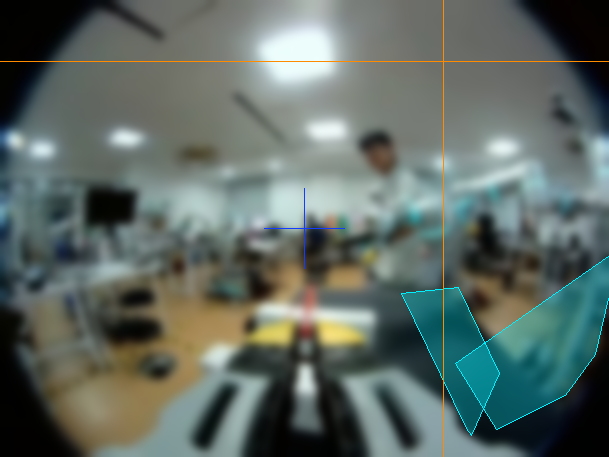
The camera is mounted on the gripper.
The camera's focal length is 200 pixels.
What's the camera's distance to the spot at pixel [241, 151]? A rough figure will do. Roughly 3.9 m.
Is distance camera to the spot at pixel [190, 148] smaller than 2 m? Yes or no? no
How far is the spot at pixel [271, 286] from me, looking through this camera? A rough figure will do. That's 3.2 m.
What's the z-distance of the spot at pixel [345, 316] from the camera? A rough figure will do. The depth is 0.4 m.
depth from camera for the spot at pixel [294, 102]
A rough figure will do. Maybe 2.2 m.
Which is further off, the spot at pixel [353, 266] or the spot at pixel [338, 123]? The spot at pixel [353, 266], I'd say.
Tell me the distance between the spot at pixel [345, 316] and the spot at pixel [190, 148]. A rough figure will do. About 4.1 m, straight-line.
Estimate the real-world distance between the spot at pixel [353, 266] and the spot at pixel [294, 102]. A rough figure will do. Straight line: 3.7 m.
